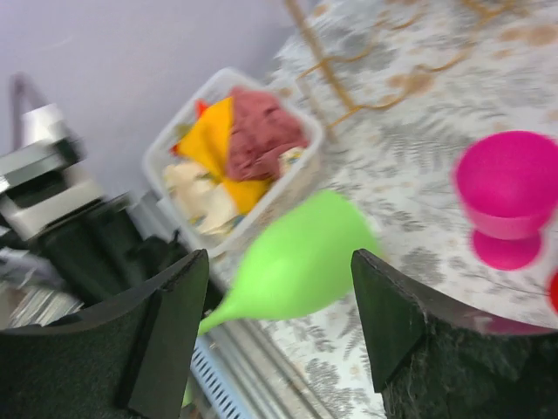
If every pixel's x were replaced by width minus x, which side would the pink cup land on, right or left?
left
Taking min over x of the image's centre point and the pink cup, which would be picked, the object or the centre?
the centre
